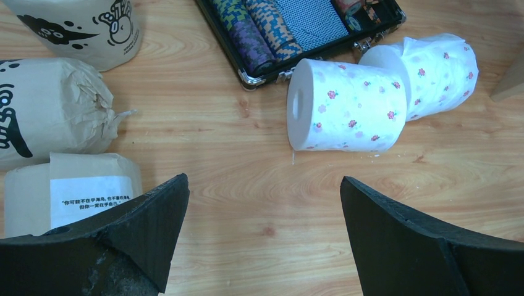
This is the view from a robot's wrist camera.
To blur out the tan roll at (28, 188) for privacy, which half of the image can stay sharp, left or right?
right
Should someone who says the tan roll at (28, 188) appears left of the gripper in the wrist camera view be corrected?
no
